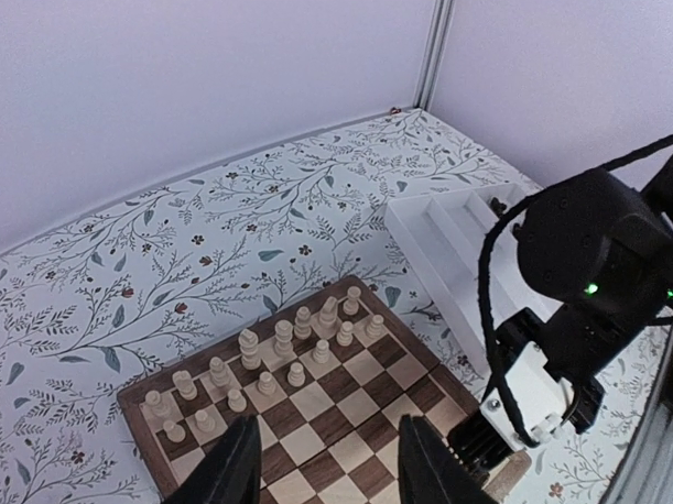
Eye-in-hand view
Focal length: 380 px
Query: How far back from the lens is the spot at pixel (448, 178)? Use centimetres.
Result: Approximately 63.3 centimetres.
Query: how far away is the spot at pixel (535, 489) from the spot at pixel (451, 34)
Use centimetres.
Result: They're about 85.0 centimetres apart.
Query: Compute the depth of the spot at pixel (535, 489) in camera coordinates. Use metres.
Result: Roughly 0.293 metres from the viewpoint.
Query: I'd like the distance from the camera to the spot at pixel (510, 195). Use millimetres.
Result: Roughly 607 millimetres.
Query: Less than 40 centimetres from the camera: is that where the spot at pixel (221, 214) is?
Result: No.
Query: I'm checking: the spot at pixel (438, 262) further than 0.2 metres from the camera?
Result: Yes.
